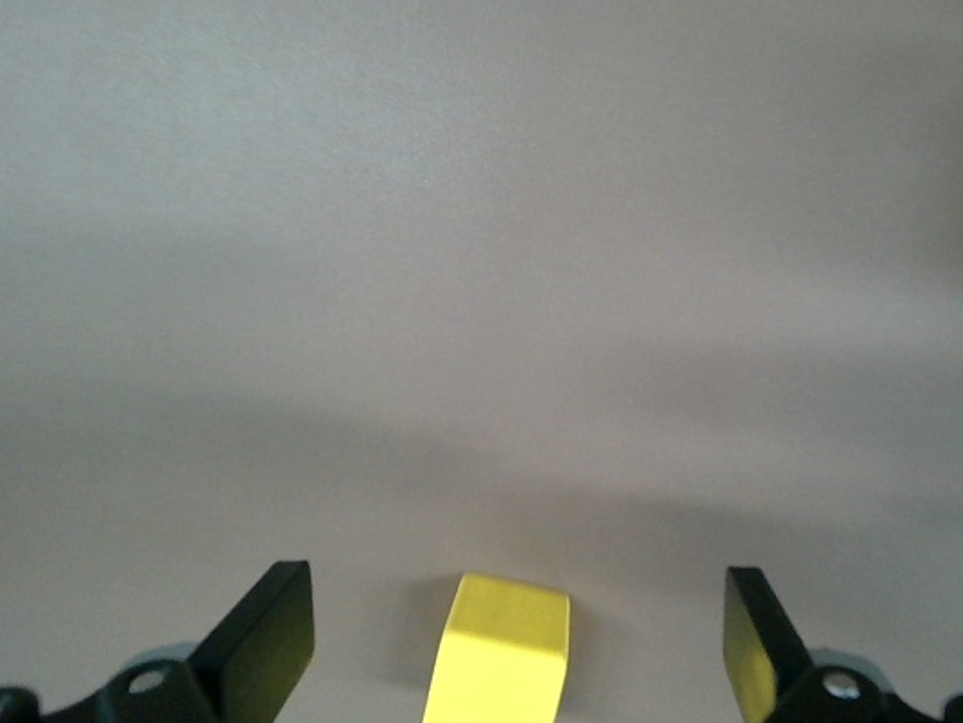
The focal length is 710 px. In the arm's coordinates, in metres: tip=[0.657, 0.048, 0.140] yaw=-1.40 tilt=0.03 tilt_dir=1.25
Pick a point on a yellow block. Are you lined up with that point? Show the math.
Yellow block: pixel (500, 669)
Going straight down, the gripper lands at: (551, 434)
Gap right in the picture ≈ -0.019 m
Gap up in the picture ≈ -0.081 m
Picture right, in the arm's axes = (cos(yaw), sin(yaw)) = (cos(-1.40), sin(-1.40)) = (0.170, -0.985)
Picture up, in the arm's axes = (-sin(yaw), cos(yaw)) = (0.985, 0.170)
Move = gap right × picture right + gap up × picture up = -0.019 × (0.170, -0.985) + (-0.081) × (0.985, 0.170) = (-0.083, 0.005) m
New position = tip + move = (0.657, 0.048) + (-0.083, 0.005) = (0.574, 0.053) m
Distance to move = √((-0.083)² + 0.005²) = 0.083 m
Lined up (within 0.02 m)? 0.083 ≥ 0.02, so no
